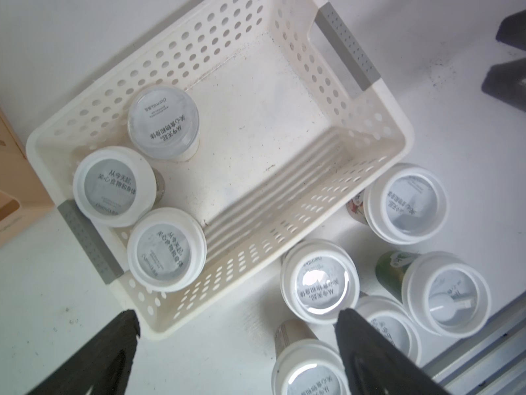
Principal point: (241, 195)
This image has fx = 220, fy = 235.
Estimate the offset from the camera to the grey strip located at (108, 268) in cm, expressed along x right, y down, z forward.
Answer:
(-11.5, 6.0, 19.4)
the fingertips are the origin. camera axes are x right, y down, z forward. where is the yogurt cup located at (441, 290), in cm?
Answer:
(19.1, 3.4, 11.3)
